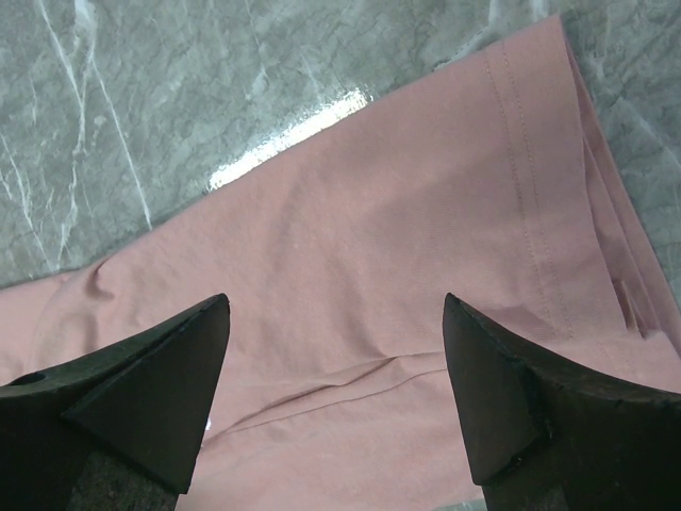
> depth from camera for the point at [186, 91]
21.1 cm.
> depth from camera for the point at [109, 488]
7.8 cm.
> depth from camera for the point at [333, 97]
19.0 cm.
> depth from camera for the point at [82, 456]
6.8 cm.
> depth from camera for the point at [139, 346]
9.5 cm.
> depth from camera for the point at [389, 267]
21.4 cm.
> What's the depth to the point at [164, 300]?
27.4 cm.
